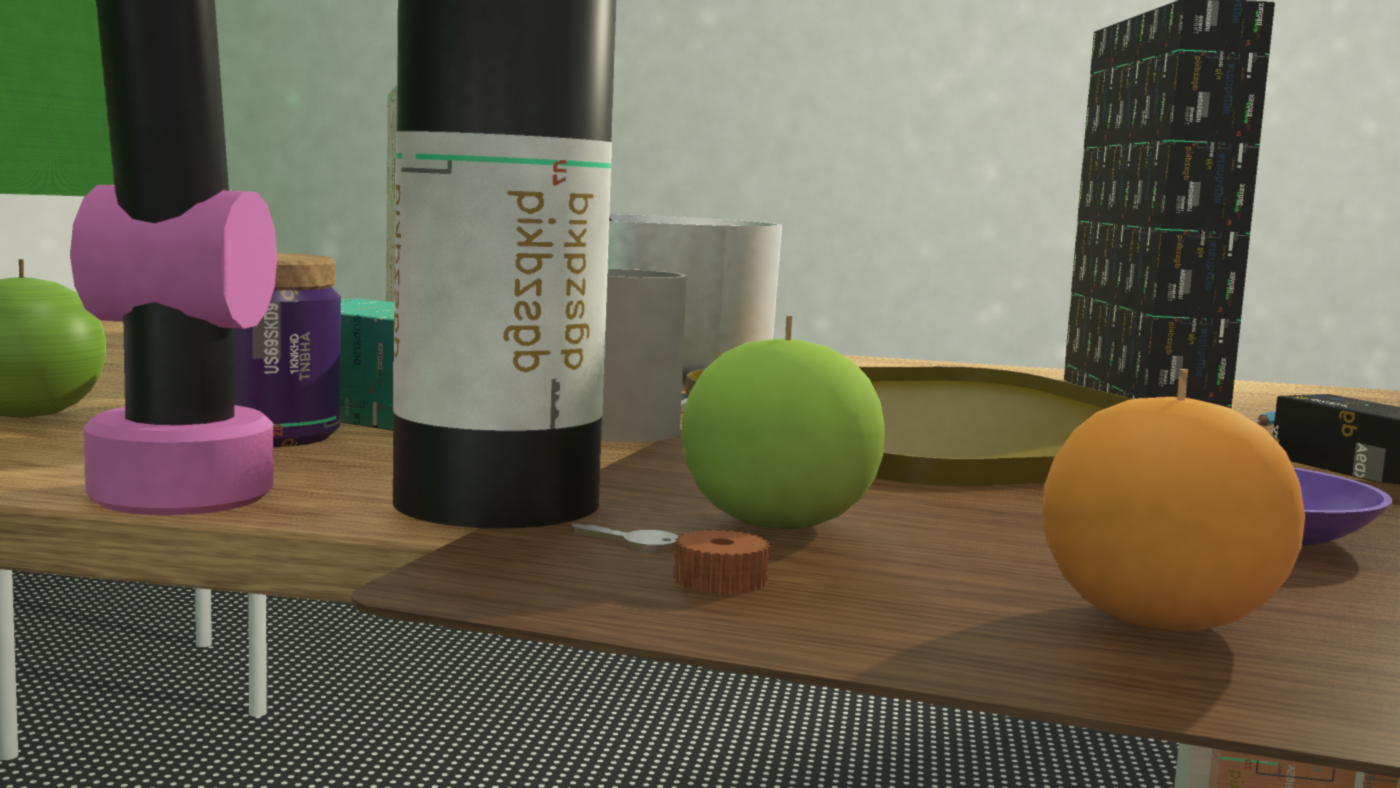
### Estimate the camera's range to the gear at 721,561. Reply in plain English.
46.7 centimetres, roughly.

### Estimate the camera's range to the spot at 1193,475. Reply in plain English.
41.7 centimetres, roughly.

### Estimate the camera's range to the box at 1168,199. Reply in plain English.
87.7 centimetres, roughly.

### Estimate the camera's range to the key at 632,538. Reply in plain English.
52.3 centimetres, roughly.

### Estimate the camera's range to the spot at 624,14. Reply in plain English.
424.3 centimetres, roughly.

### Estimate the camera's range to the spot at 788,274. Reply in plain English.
425.2 centimetres, roughly.

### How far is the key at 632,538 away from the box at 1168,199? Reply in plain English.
That's roughly 51.7 centimetres.

